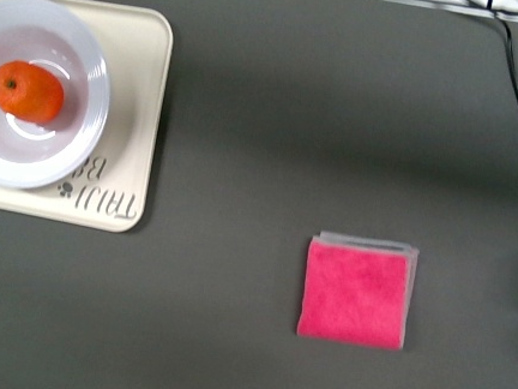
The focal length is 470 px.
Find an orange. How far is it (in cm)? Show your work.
Position in the image: (29, 93)
Endpoints: (15, 117), (39, 66)
Span in the image = √((39 − 15)² + (117 − 66)²) = 56 px
Physical span ≈ 6.4 cm
Depth = focal length × physical span / span in the image = 470 × 6.4 / 56 = 53.7 cm
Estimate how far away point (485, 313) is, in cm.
53.4
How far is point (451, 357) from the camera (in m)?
0.540
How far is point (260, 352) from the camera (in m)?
0.563
